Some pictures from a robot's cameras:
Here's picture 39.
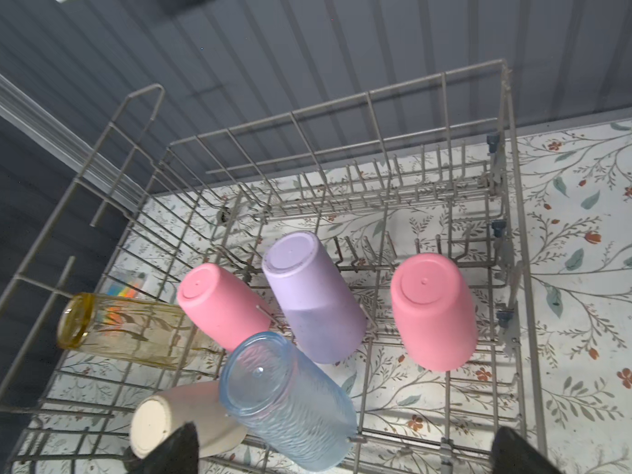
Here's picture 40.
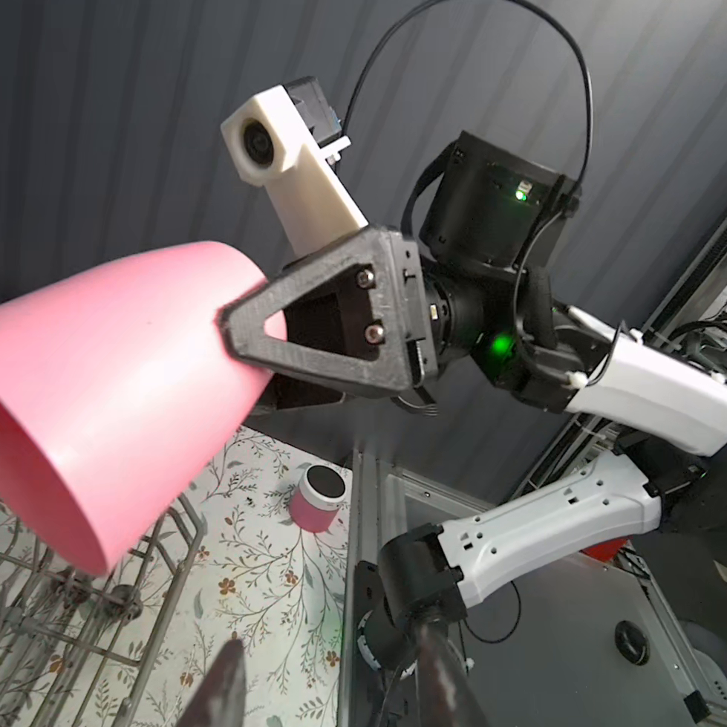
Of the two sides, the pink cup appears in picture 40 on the left.
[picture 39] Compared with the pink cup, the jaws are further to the left in the image.
